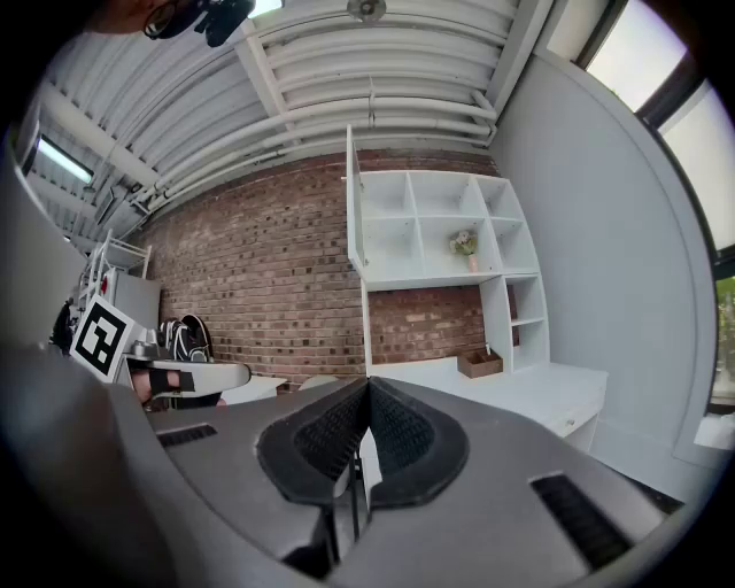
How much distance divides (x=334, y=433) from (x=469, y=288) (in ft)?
3.909

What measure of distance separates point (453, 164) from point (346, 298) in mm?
1476

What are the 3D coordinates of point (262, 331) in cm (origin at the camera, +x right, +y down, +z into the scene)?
(-73.6, 26.8, 106.7)

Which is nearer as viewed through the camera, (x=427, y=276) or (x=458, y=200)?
(x=427, y=276)

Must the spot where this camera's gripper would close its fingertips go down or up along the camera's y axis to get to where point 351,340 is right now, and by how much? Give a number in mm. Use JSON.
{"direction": "down", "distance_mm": 241}

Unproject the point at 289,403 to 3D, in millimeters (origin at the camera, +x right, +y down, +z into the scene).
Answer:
(-37, 52, 69)

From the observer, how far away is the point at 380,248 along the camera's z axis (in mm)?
1025

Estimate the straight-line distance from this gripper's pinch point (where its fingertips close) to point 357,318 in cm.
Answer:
95.6

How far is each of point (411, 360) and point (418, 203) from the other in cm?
103.0

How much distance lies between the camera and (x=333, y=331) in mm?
1046

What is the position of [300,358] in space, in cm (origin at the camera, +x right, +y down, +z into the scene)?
(-44.2, 42.6, 102.6)

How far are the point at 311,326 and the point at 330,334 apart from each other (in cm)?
13.1

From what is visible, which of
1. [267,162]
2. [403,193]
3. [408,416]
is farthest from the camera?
[267,162]

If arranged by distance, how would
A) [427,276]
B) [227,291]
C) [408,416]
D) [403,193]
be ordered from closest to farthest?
1. [408,416]
2. [427,276]
3. [403,193]
4. [227,291]

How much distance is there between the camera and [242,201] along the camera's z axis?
49.76 inches

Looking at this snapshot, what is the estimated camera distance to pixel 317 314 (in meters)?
1.069

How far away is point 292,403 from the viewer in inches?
2.74

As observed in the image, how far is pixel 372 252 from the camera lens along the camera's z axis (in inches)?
40.14

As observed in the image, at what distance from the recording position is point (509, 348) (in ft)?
2.285

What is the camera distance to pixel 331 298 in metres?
1.082

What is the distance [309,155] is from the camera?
4.327 feet

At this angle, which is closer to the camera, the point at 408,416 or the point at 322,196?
the point at 408,416

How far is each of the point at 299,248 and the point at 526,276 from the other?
4.669 feet

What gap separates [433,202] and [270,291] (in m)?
1.295

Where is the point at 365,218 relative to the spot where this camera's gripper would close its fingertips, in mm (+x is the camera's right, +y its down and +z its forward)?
(-11, -414, 700)

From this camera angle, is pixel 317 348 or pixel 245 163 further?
pixel 245 163

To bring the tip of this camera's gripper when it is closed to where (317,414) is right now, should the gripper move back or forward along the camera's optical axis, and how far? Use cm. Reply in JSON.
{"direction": "back", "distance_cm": 4.2}
